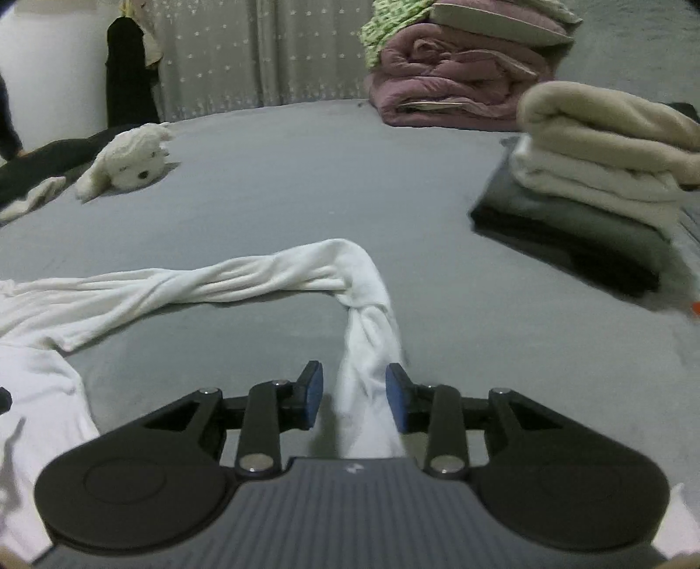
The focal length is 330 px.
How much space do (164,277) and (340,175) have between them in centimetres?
29.9

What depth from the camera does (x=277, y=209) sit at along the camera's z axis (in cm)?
36.5

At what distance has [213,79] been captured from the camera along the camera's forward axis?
1.892m

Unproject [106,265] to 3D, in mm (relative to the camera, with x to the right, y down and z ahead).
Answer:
(-279, -29, 293)

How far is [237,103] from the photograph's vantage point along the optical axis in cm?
203.3

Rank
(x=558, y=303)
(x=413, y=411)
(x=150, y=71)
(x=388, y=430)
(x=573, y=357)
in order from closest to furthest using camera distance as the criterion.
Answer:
(x=413, y=411) < (x=388, y=430) < (x=573, y=357) < (x=558, y=303) < (x=150, y=71)

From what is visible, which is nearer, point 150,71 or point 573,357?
point 573,357

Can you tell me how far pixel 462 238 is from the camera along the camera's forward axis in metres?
0.304

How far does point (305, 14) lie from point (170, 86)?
1168 millimetres

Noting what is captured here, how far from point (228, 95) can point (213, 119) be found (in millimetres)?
1157

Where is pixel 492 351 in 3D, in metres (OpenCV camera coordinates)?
(0.090, 0.039, 0.192)

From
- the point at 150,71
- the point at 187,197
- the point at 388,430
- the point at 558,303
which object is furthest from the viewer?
the point at 150,71

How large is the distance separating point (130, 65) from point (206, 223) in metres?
2.491

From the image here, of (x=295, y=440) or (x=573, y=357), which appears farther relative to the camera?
(x=573, y=357)

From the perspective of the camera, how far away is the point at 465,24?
0.593 m

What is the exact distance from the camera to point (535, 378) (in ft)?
0.565

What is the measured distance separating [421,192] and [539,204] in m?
0.170

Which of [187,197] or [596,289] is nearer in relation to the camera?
[596,289]

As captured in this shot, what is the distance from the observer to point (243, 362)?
0.192 meters

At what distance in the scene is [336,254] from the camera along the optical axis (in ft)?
0.805

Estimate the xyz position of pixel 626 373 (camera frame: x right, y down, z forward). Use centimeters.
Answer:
(19.2, 5.8, 16.1)

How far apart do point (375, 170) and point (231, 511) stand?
48.0 cm

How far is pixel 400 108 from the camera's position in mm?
745
